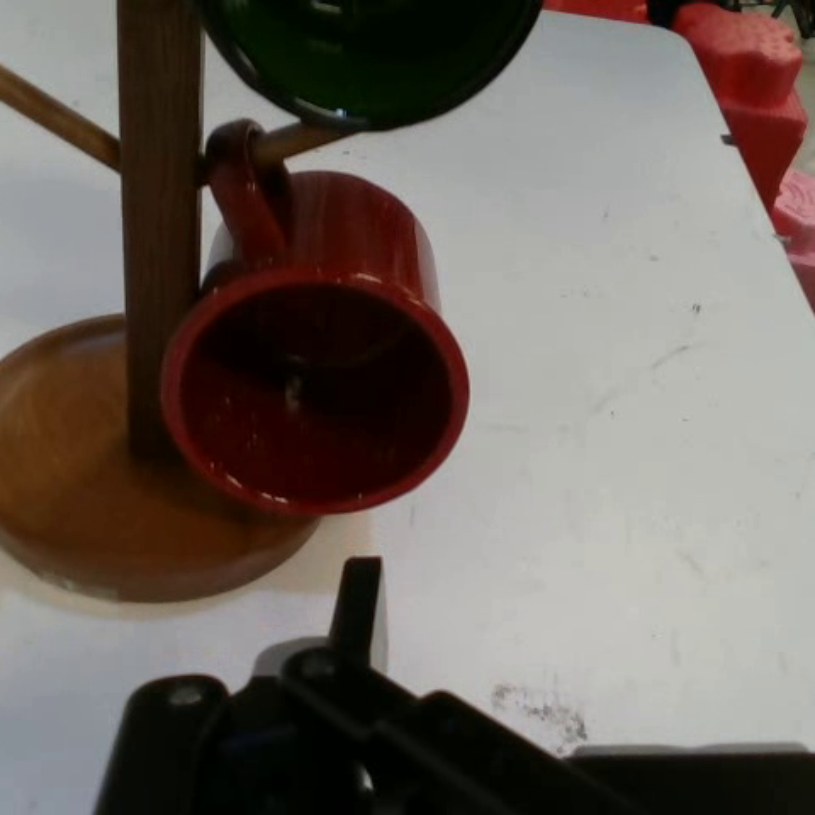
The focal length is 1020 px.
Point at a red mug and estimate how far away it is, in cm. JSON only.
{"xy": [316, 386], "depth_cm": 41.1}
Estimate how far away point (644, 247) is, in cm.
60.5
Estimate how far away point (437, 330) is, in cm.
31.8
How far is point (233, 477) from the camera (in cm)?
35.2
